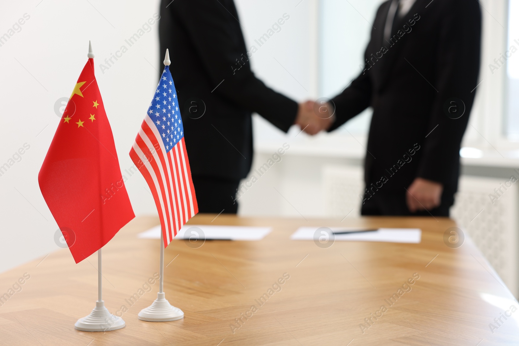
(1) length the red flag fabric at pixel (x=84, y=172) please
Solution: ~0.241 m
(2) Which is closer to where the photo was taken from, the black pen at pixel (x=355, y=231) or the white flag pole at pixel (x=101, y=311)?
Solution: the white flag pole
(3) Out of the american flag at pixel (x=165, y=159) and the document on table at pixel (x=211, y=232), which has the greater longest dimension?
Solution: the document on table
(4) Let me know the length of the white flag pole at pixel (x=101, y=311).
Solution: ~0.355 m
(5) Pick the nearer of the document on table at pixel (x=211, y=232) and the red flag fabric at pixel (x=84, y=172).
Solution: the red flag fabric
